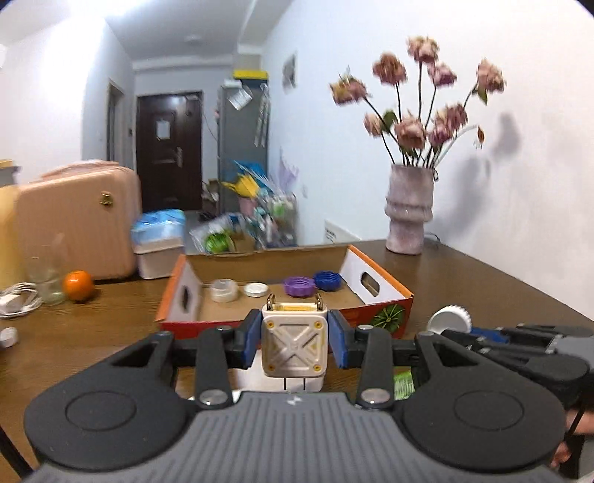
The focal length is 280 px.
- Compute the depth of the point at (319,151) in camera coordinates. (Unit: meters)
- about 1.75 m
- What distance separates the point at (206,105) from the camera, in meters?
- about 4.10 m
- Given the point at (387,108) and the point at (532,199), return the one farther from the camera.
- the point at (387,108)
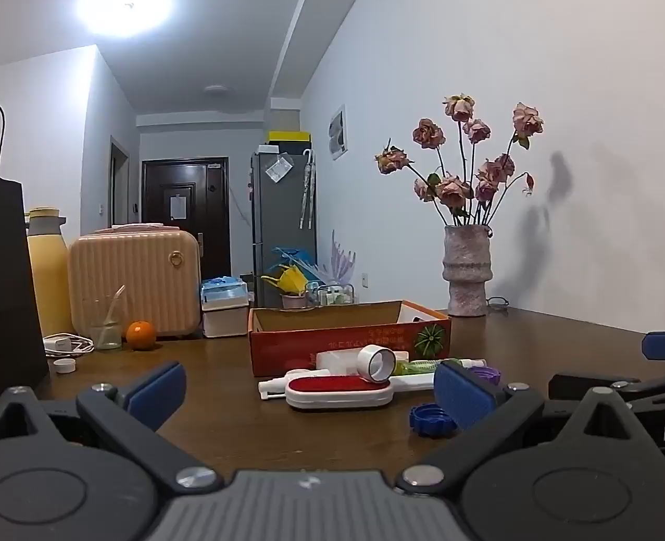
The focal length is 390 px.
- Compute the depth of the point at (403,301) in camera coordinates. (Unit: meters)
- about 0.85 m
- What distance separates the point at (517,228) from the camera, in meters?
- about 1.08 m
- Given the point at (287,388) and the point at (292,233), return the one farther from the camera.
- the point at (292,233)
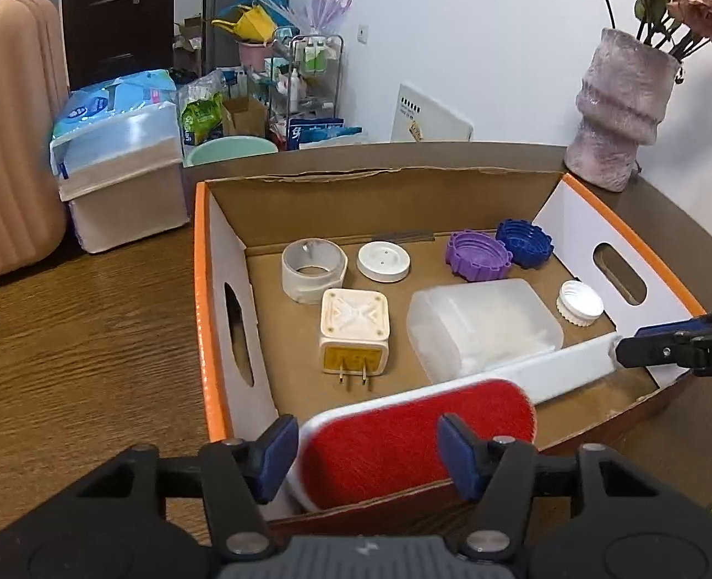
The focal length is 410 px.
- Compute the depth of the point at (407,90) in camera coordinates. (Unit: meters)
- about 1.34 m
- What distance separates the point at (163,56) from the camera, in meters?
- about 3.52 m
- Given the point at (340,84) and the point at (253,532), return the one farther from the camera.
- the point at (340,84)
